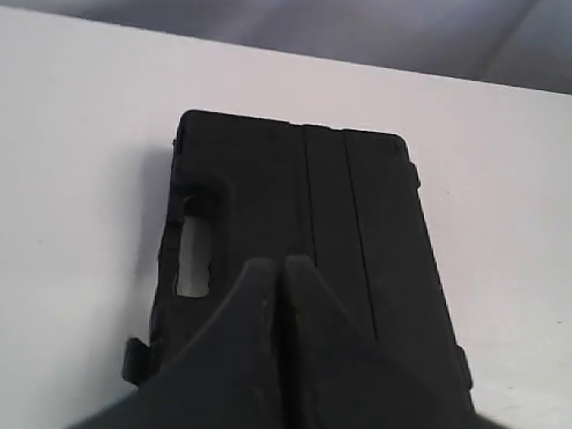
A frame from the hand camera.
1. How far from the camera would you say pixel (445, 270) is?
Estimated at 52.7 centimetres.
2. How far from the camera would you say pixel (289, 96) is?
Estimated at 62.5 centimetres.
3. How far from the camera would you say pixel (125, 183) is?
Estimated at 51.1 centimetres.
4. How far from the camera would you say pixel (266, 96) is?
Estimated at 61.8 centimetres.
